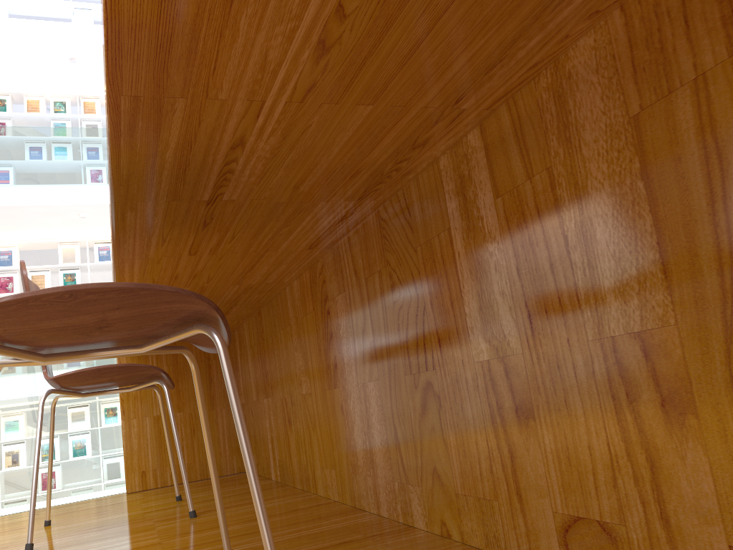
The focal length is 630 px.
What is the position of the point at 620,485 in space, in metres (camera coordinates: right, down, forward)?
(0.25, 0.21, 0.64)

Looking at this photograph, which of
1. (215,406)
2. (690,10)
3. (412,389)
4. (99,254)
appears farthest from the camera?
(99,254)

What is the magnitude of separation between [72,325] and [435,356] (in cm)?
52

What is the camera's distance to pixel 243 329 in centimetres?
240

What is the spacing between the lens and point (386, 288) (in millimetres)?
1139

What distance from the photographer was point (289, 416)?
6.05 feet

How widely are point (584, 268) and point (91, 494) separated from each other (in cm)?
224

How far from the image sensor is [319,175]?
3.06 feet

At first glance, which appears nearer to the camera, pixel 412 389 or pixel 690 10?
pixel 690 10

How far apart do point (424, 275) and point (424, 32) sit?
1.53ft

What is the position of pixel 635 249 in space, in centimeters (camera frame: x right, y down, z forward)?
(25, -2, 60)

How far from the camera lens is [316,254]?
143 centimetres

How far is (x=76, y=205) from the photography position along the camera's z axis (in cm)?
715

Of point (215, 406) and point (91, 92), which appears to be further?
point (91, 92)

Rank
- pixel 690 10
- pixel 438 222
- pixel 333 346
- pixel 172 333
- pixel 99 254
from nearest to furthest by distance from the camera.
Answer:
1. pixel 690 10
2. pixel 172 333
3. pixel 438 222
4. pixel 333 346
5. pixel 99 254

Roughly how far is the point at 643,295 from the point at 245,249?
869mm

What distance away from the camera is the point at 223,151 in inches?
31.3

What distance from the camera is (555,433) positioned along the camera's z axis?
73 centimetres

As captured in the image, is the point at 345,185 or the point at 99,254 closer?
the point at 345,185

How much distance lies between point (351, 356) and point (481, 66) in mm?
779

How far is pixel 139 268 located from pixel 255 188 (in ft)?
1.65

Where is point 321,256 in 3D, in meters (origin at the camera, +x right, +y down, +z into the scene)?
(-0.10, -0.04, 1.45)

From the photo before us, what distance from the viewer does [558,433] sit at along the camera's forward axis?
720mm
